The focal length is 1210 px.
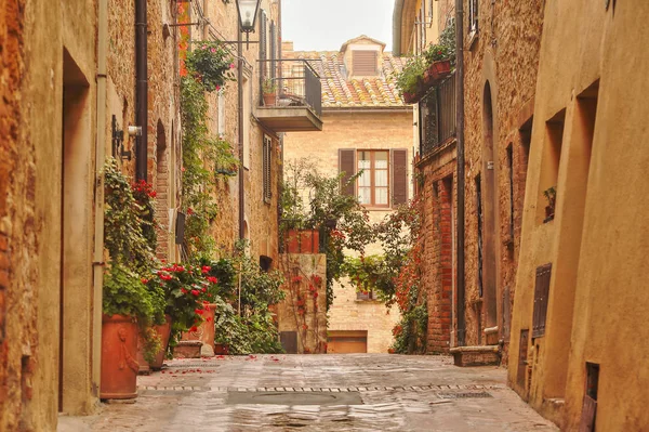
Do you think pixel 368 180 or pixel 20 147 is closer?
pixel 20 147

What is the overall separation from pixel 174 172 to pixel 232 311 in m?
4.11

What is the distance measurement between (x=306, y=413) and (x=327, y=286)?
19.2 meters

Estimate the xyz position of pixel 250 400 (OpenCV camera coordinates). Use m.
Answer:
(-0.58, 1.43, 9.41)

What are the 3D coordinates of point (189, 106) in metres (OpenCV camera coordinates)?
(-2.10, -1.70, 18.86)

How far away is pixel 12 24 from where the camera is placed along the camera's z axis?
5301 millimetres

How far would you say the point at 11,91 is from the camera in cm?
527

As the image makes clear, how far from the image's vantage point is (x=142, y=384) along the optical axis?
34.9 ft

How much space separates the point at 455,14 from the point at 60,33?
36.7 ft

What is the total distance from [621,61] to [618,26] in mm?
281

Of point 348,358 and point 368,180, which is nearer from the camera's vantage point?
point 348,358

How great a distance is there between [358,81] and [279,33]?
676 centimetres

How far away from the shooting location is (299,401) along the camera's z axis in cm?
935

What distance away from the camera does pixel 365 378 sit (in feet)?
39.7

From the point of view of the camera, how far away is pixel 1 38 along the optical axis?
5.09 metres

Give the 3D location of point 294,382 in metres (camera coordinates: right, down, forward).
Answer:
(-0.28, 1.57, 11.41)

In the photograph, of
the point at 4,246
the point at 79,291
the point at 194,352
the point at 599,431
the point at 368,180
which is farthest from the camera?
the point at 368,180

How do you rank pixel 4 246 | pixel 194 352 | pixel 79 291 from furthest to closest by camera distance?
pixel 194 352 > pixel 79 291 > pixel 4 246

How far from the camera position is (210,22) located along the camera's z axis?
70.5 ft

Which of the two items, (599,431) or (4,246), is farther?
(599,431)

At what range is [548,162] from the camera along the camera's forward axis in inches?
376

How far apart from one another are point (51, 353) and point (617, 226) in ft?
10.1

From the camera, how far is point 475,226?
16000 mm
